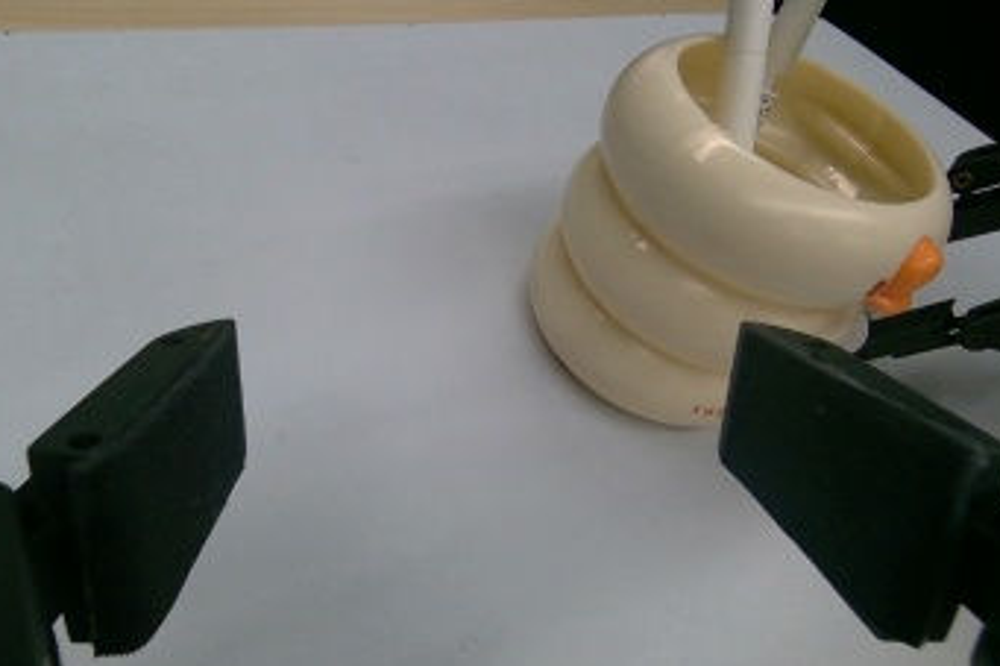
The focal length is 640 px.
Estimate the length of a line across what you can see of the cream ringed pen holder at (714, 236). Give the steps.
True size ~ 12.8 cm
Edge pixels: (659, 422), (828, 70)
Size in pixels = sqrt((828 - 659)**2 + (422 - 70)**2) = 390 px
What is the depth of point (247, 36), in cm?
31.9
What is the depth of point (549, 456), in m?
0.21
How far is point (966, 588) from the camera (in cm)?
6.9
